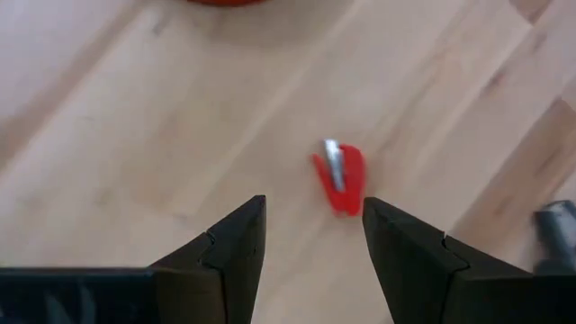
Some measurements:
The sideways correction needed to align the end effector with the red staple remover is 2 centimeters to the right.
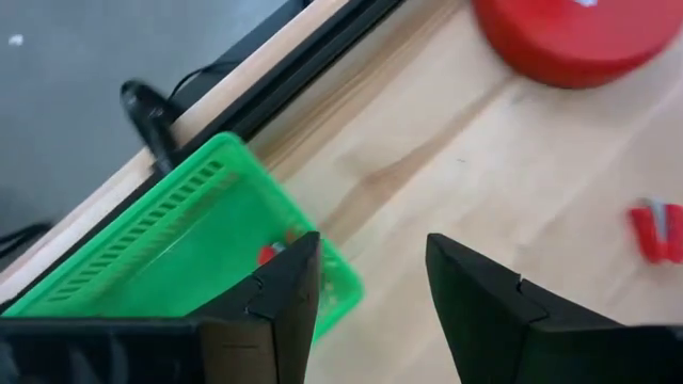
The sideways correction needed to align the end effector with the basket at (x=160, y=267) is 13 centimeters to the left.
